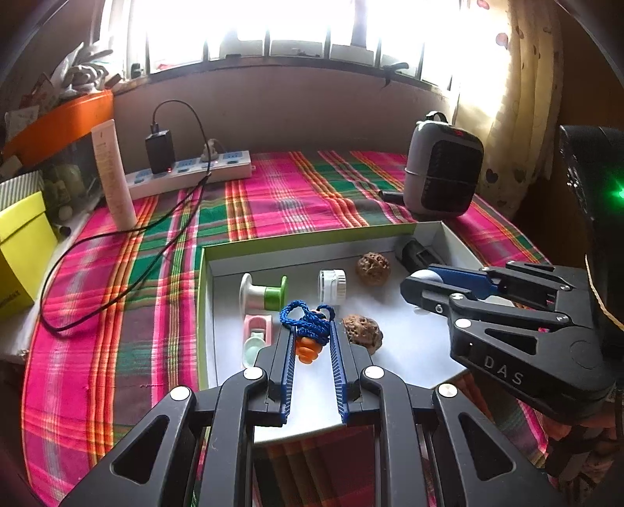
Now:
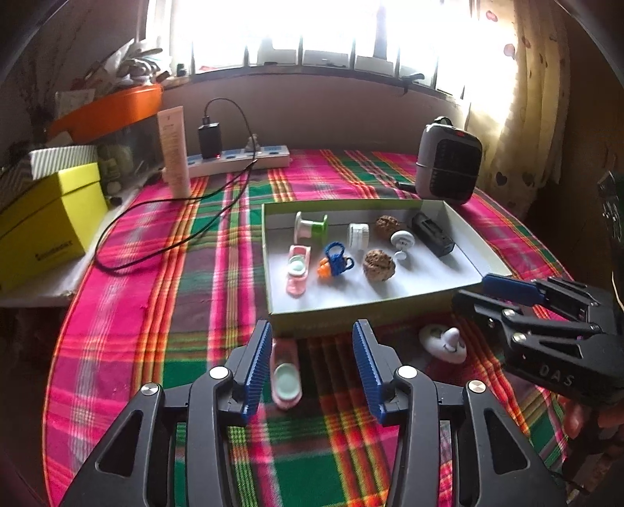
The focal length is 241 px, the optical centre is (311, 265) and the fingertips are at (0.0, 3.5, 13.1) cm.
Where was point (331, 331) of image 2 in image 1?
[297, 438]
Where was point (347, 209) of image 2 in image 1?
[318, 244]
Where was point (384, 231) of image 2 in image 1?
[367, 275]
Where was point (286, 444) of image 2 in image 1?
out of view
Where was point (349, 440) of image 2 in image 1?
out of view
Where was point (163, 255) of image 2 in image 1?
[101, 315]
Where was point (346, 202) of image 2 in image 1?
[317, 235]
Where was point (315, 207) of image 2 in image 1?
[274, 245]
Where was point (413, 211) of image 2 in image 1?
[404, 237]
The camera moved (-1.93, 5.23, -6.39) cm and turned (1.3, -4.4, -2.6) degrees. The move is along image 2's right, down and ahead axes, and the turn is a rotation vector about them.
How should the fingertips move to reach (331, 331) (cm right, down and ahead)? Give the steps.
In image 1: (297, 438)
Lens distortion: too large to triangulate
Estimated depth ≈ 17.2 cm
Right of the camera ≈ 1.5 cm
Down from the camera ≈ 4.9 cm
Offset = (right, down, depth) - fingertips = (1.5, 4.9, 17.2) - (0.0, 3.5, 13.1) = (1.5, 1.4, 4.1) cm
If I closed now, would that point be between the fingertips? no
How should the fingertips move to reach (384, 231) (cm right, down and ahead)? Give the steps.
In image 1: (367, 275)
Lens distortion: small
Without the rotation = (367, 275) rotated by (-1.3, 4.4, 2.6) degrees = (386, 284)
Parallax in y = 284 - 231 = 53 px
Pixels from centre = 284 - 265 = 19 px
Depth = (focal length × move down - pixels from centre × move ahead) / parallax = (241 × 5.23 - 19 × (-6.39)) / 53 = (1260.43 - (-121.41)) / 53 = 1381.84 / 53 = 26.1 cm
Right of the camera ≈ 8.1 cm
Down from the camera ≈ -3.8 cm
Offset = (right, down, depth) - fingertips = (8.1, -3.8, 26.1) - (0.0, 3.5, 13.1) = (8.1, -7.3, 13.0) cm
If I closed now, would that point be between the fingertips? no
